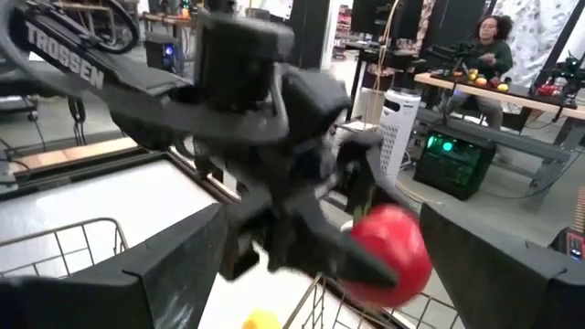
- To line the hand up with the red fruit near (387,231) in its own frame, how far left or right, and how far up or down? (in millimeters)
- Right 49 mm and down 54 mm
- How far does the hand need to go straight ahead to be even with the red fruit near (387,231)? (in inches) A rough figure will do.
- 3 in
